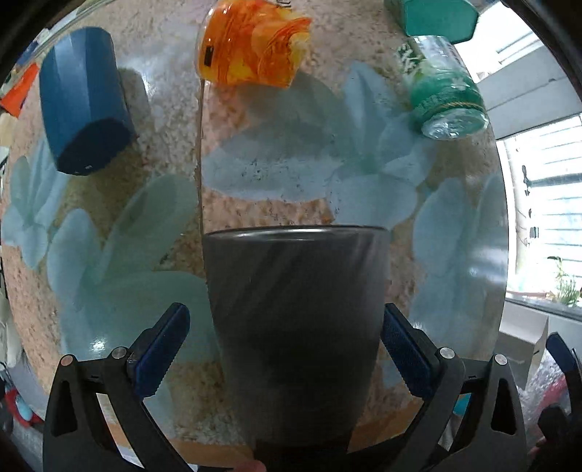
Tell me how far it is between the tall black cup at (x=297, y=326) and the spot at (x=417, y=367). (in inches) 2.0
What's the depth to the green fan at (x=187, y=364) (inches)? green fan not found
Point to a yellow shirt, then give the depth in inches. no yellow shirt in view
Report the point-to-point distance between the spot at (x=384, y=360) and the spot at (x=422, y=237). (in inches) 3.9
